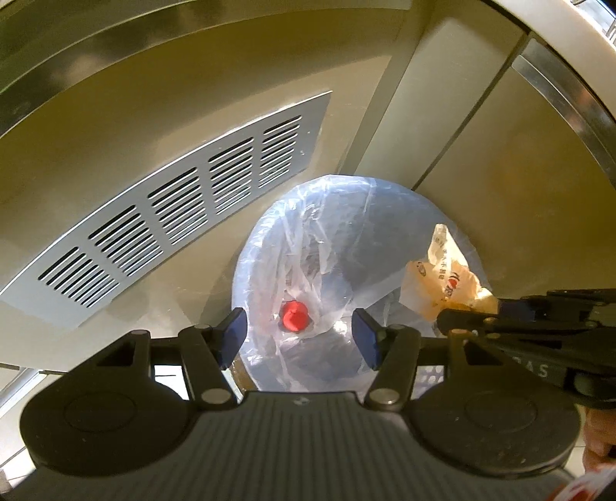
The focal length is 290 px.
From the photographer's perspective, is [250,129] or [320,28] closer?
[320,28]

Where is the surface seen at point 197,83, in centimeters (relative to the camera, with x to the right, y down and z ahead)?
(-4.1, -6.5, 9.7)

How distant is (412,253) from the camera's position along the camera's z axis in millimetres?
308

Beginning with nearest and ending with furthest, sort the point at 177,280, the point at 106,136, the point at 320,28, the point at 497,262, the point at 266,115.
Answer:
1. the point at 106,136
2. the point at 320,28
3. the point at 266,115
4. the point at 177,280
5. the point at 497,262

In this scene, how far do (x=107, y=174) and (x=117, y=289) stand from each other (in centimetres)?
9.5

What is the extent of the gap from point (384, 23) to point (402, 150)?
0.15 m

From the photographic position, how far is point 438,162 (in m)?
0.25

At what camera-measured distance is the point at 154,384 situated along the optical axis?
0.06 meters

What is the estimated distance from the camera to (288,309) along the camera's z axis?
0.37 m

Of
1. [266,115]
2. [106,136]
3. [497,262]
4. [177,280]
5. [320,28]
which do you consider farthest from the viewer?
[497,262]

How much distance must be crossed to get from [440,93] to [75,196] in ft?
0.87

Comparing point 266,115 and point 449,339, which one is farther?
point 266,115

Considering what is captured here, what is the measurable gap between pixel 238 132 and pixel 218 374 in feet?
0.39

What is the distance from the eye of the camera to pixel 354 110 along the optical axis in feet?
0.69

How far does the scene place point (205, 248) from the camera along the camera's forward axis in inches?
8.51

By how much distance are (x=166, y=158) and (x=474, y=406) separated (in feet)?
0.48

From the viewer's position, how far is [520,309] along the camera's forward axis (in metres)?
0.15

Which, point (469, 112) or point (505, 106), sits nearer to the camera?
point (505, 106)

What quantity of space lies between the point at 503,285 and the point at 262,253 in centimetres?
25.2

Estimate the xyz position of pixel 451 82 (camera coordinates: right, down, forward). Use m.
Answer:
(0.126, -0.134, 0.185)

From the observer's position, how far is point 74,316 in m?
0.14

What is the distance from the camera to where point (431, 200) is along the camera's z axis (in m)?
0.28

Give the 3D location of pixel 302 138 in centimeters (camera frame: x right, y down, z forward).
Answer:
(0.2, -7.4, 19.1)
